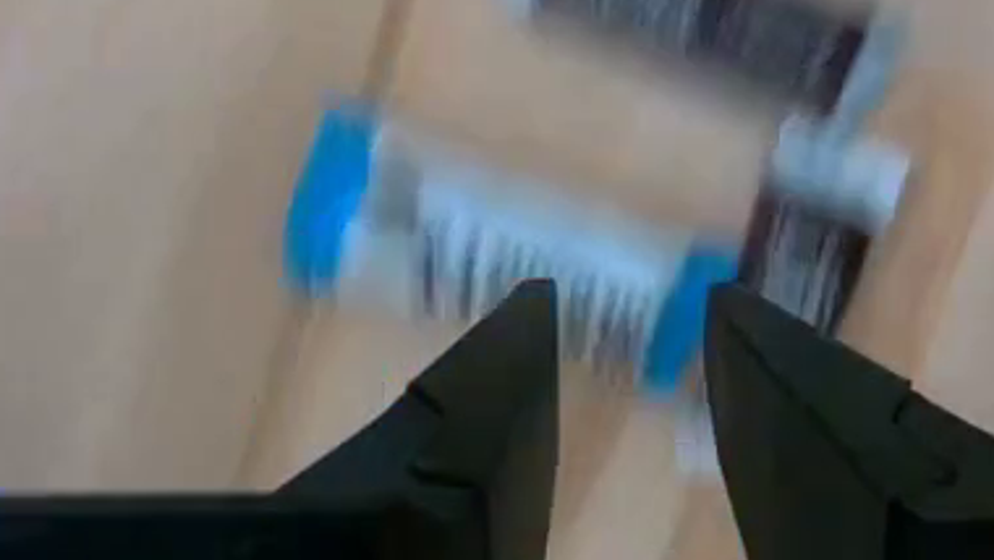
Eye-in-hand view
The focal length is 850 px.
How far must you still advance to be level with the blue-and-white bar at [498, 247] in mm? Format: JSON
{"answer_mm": 70}
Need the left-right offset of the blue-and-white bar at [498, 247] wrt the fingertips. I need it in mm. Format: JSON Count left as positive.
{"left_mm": 23}
